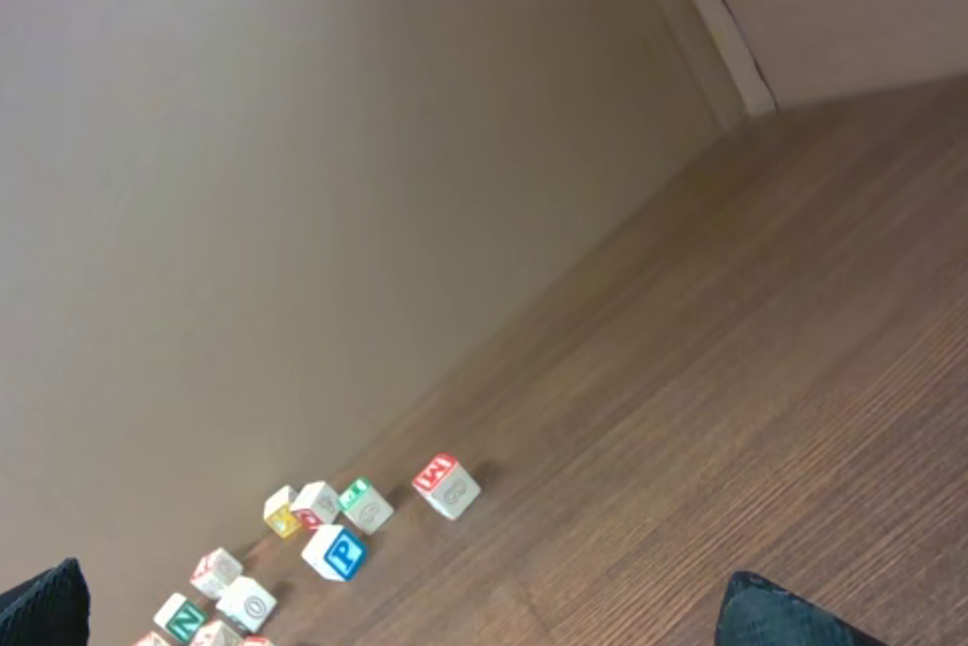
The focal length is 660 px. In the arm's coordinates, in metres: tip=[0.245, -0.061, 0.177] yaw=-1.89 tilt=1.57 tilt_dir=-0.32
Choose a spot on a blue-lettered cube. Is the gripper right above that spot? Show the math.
Blue-lettered cube: pixel (335, 552)
Going straight down, the gripper lands: below the picture
Offset right in the picture ≈ -0.200 m
Offset up in the picture ≈ 0.314 m
Picture right, in the arm's axes = (cos(yaw), sin(yaw)) = (cos(-1.89), sin(-1.89)) = (-0.314, -0.949)
Picture up, in the arm's axes = (-sin(yaw), cos(yaw)) = (0.949, -0.314)
Move = offset right × picture right + offset up × picture up = -0.200 × (-0.314, -0.949) + 0.314 × (0.949, -0.314) = (0.361, 0.091) m
Target = tip + move = (0.245, -0.061) + (0.361, 0.091) = (0.606, 0.030) m
Length of the move = √(0.361² + 0.091²) = 0.372 m
Lined up (within 0.02 m)? 0.372 ≥ 0.02, so no
